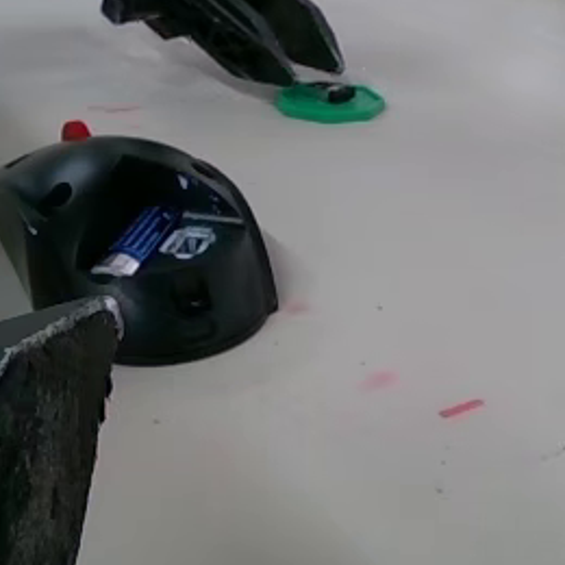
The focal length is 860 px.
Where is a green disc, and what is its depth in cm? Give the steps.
Location: (327, 103)
Opposite edges: (277, 103), (383, 103)
Apparent size = 383 - 277 = 106 px
Physical size ≈ 4.5 cm
Depth = focal length * physical size / apparent size = 860 * 4.5 / 106 = 36.5 cm
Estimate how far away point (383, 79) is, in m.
0.408
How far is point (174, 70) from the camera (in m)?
0.397
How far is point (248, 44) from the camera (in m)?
0.368
